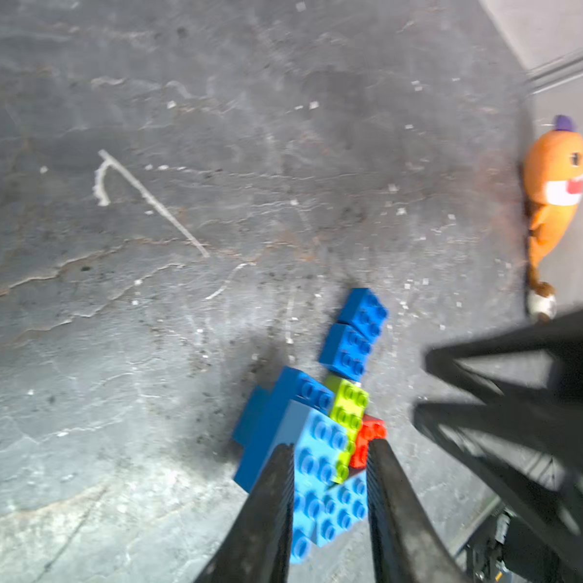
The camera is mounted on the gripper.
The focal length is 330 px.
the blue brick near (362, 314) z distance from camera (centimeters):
25.5
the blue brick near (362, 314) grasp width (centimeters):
3.5
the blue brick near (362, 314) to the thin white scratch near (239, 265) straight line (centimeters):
10.1
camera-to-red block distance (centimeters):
26.2
